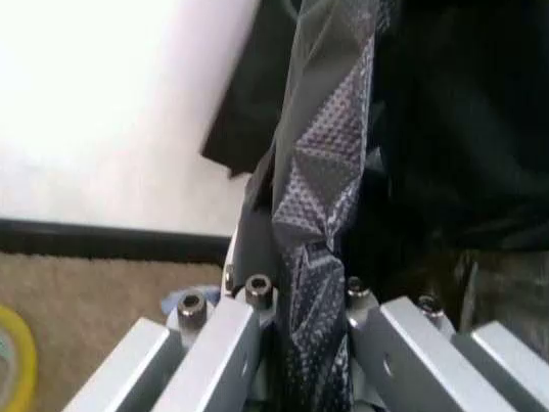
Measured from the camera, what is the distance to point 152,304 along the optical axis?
490 mm

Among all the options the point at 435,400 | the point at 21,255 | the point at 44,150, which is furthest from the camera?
the point at 21,255

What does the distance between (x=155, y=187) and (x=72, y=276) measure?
157mm

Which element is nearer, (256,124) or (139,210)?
(256,124)

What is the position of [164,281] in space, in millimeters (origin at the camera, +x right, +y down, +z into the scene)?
(-173, 90, 515)

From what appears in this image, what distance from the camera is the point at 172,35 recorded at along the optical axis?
1.042ft

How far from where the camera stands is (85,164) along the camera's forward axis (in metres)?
0.379

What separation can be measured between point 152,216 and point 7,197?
0.171m

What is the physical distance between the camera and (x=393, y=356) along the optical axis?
0.266 feet

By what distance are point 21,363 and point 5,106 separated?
8.04 inches

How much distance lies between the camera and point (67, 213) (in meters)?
0.418

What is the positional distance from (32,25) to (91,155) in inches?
4.90

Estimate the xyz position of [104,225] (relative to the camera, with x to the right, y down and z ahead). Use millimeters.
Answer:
(-237, 21, 453)

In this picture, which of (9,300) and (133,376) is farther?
(9,300)

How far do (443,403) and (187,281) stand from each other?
1.651ft

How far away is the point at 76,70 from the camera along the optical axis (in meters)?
0.309

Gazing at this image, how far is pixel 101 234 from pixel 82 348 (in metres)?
0.115

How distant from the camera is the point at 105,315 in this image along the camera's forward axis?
17.74 inches

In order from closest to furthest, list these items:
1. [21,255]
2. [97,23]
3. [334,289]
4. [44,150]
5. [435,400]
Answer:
1. [435,400]
2. [334,289]
3. [97,23]
4. [44,150]
5. [21,255]

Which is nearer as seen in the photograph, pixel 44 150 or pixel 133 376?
pixel 133 376

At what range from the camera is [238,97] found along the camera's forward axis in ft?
1.038

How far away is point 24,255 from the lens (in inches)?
16.97

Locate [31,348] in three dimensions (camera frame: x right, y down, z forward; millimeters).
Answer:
(-272, 119, 355)
